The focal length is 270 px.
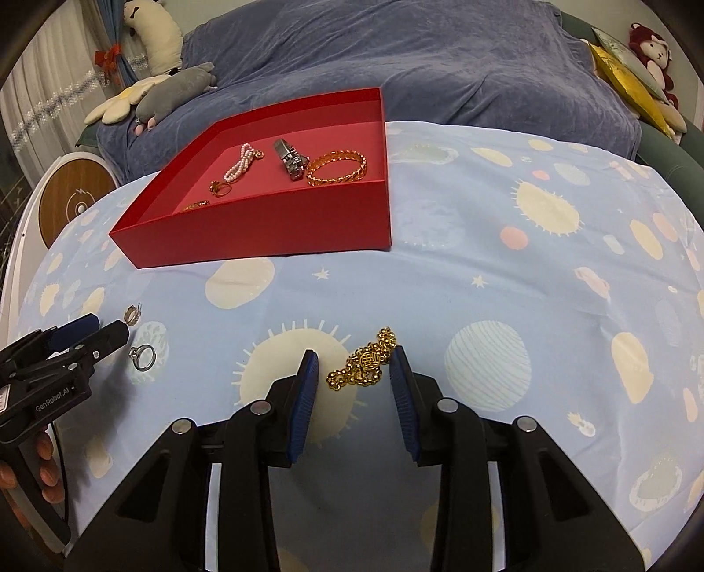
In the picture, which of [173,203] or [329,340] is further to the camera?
[173,203]

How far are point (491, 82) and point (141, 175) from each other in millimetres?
1337

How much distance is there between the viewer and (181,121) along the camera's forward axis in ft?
2.33

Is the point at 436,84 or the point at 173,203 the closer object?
the point at 173,203

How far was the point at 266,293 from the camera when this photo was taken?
0.16 m

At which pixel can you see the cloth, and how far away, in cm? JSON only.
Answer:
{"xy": [528, 286], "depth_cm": 13.6}

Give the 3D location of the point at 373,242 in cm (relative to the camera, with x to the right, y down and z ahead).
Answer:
(1.3, -2.6, 16.3)

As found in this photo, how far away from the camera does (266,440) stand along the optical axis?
0.06m

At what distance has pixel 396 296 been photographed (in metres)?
0.15

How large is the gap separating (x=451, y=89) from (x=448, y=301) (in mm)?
729

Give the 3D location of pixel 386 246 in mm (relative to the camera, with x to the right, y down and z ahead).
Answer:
(21, -24, 164)

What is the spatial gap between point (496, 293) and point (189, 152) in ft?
1.16

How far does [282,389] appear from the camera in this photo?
0.278 ft

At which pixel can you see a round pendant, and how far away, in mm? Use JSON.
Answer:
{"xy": [364, 361], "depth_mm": 127}

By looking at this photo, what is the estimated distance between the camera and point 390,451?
9.9cm

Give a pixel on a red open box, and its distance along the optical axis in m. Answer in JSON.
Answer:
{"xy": [264, 228], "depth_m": 0.158}

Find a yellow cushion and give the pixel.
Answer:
(625,84)

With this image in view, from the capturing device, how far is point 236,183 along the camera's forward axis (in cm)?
25.9

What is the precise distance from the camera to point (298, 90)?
63.5 cm

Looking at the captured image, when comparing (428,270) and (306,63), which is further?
(306,63)

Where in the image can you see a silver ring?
[141,355]

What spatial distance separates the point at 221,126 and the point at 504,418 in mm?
438
